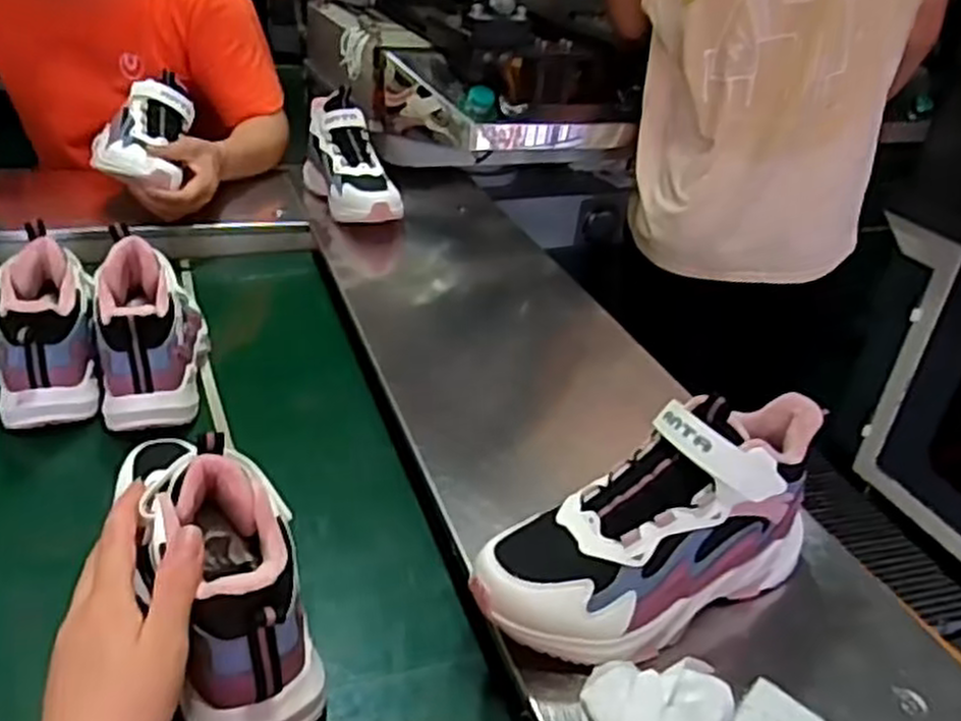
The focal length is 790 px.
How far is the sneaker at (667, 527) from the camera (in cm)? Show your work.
Opposite edges: (517, 643), (824, 409)
Actual size parallel to the image plane: about 25.7 cm
Size in pixels = sqrt((824 - 517)^2 + (643 - 409)^2) = 386 px
Depth = focal length * actual size / size in pixels = 790 * 25.7 / 386 = 52.6 cm
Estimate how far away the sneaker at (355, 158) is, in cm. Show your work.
Opposite edges: (314, 97), (373, 224)
Actual size parallel to the image plane: about 19.4 cm
Size in pixels = sqrt((373 - 314)^2 + (224 - 97)^2) = 140 px
Depth = focal length * actual size / size in pixels = 790 * 19.4 / 140 = 109.5 cm
